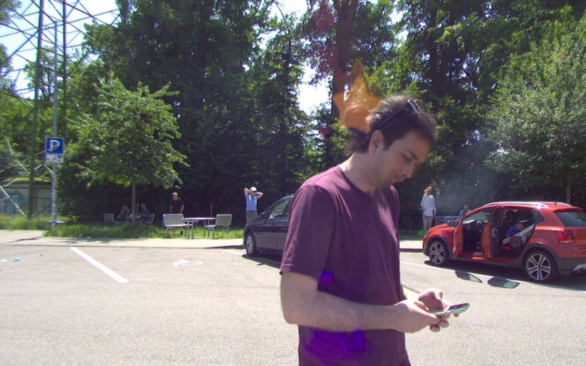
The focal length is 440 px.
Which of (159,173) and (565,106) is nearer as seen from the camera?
(565,106)

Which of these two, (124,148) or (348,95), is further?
(124,148)

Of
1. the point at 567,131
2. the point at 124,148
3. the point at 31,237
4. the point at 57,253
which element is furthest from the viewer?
the point at 124,148

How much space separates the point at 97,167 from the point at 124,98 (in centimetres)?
327

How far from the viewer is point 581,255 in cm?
748

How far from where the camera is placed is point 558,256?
303 inches

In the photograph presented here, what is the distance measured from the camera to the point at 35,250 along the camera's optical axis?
1302 centimetres

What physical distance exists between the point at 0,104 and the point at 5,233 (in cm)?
4405

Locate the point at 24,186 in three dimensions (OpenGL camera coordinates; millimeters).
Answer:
(-22463, -291, -38959)

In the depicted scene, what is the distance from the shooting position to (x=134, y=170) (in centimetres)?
1818

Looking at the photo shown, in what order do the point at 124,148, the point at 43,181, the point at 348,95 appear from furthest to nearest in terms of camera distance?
the point at 43,181 → the point at 124,148 → the point at 348,95

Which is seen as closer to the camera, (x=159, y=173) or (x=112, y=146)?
(x=112, y=146)

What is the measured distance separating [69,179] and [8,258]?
2137 centimetres

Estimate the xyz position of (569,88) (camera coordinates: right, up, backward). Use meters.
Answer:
(10.52, 3.45, -16.33)

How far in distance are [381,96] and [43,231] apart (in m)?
21.7

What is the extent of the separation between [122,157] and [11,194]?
2785 centimetres

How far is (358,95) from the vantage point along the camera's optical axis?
4.67 ft

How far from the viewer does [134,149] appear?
18.5m

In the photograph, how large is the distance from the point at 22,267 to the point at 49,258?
1.33m

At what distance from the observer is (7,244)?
572 inches

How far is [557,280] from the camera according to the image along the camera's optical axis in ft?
26.0

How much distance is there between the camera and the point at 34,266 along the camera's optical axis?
10001 millimetres

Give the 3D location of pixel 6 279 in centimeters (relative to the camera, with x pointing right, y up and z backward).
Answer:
(-513, -169, -830)
